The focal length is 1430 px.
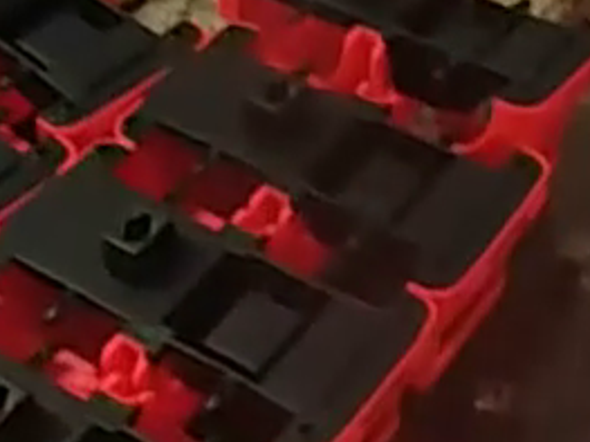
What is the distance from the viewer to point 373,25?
0.582 metres

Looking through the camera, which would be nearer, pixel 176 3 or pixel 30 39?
pixel 30 39

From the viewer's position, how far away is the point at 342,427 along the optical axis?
1.511ft

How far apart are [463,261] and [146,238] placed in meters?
0.111

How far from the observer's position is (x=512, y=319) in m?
0.594

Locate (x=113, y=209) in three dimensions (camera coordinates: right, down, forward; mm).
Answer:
(-65, -4, 523)

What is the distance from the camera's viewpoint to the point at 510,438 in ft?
1.828

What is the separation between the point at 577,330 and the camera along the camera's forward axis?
583 mm

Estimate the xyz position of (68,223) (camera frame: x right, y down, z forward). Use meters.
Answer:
(-0.081, 0.001, 0.523)

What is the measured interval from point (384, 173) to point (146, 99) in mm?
100

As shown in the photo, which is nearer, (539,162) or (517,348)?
(539,162)

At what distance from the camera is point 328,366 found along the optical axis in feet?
1.566

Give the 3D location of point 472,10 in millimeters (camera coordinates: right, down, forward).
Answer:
(74, -88, 593)

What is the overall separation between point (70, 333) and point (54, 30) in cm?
16.1

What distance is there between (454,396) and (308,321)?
0.341 feet

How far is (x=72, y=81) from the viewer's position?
22.75 inches

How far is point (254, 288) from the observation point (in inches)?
19.80

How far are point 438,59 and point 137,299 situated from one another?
0.507 feet

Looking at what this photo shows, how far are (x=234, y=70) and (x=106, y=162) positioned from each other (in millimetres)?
66

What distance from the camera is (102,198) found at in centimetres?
53.0

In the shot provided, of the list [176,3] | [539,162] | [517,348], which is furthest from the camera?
[176,3]

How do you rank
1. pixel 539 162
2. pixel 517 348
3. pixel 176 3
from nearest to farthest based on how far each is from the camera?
1. pixel 539 162
2. pixel 517 348
3. pixel 176 3

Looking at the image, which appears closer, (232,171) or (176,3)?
(232,171)
